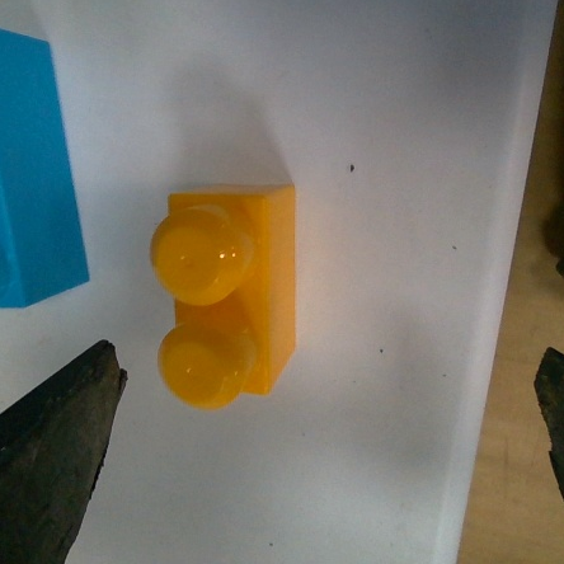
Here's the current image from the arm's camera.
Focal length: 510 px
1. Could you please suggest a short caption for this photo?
Toy bricks between gripper fingers
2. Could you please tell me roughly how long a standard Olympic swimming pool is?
50 metres
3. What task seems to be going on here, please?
Picking up a toy block
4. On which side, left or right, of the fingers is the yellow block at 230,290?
Left
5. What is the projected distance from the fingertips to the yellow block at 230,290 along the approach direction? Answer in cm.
3.3 cm
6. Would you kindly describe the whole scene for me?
A yellow-orange toy brick with two rounded studs rests on a white surface, with part of a blue block visible at the left edge. Dark, worn gripper fingers come in from both sides, and a light brown, wood-like surface shows along the right. A few small dark specks are scattered on the white surface.
